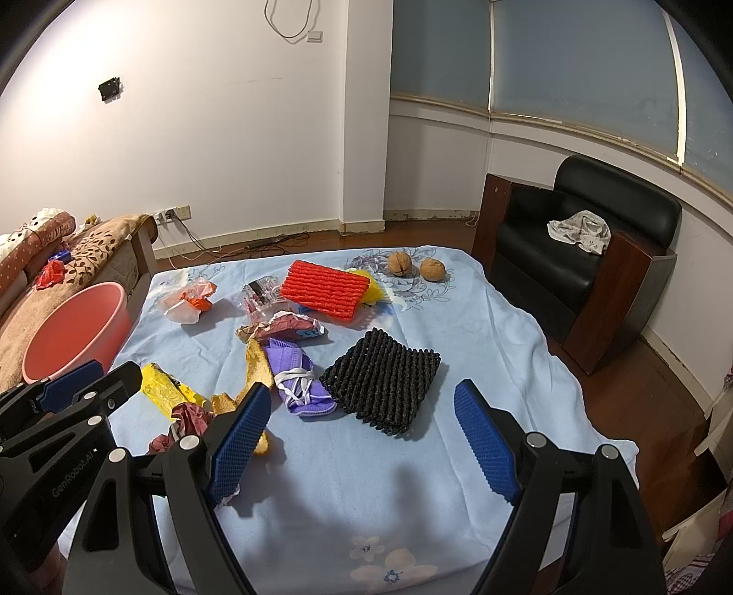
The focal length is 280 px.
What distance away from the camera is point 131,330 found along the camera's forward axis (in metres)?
0.283

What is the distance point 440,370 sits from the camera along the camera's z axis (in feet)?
0.886

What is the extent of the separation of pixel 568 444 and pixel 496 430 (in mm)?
195

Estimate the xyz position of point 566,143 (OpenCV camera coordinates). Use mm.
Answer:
(1300, -1074, 1216)

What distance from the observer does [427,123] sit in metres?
1.694

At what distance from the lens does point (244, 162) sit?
1.431 m

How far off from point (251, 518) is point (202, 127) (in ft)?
6.030

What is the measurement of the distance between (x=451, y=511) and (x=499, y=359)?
0.571 feet

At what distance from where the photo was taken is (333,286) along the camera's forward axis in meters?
0.320

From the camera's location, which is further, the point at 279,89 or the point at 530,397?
the point at 279,89

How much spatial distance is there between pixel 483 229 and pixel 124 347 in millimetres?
1462

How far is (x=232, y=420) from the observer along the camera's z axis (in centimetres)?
8.0

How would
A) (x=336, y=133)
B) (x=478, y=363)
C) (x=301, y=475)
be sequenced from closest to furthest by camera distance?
(x=301, y=475), (x=478, y=363), (x=336, y=133)

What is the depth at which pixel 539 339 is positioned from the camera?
28.8 cm

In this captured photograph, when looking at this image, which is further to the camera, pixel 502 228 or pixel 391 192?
pixel 391 192

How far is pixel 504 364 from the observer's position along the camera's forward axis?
0.273 m

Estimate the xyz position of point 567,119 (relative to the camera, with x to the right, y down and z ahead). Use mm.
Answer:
(1310, -1233, 1137)

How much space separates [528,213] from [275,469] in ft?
4.728

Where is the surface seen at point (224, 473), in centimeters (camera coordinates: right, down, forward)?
(-4.0, 4.7, 6.4)

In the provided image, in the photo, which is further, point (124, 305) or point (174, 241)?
point (174, 241)

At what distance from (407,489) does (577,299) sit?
3.338ft

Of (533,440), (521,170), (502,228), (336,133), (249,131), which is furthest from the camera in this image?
(521,170)

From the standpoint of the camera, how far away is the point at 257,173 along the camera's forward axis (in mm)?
1500
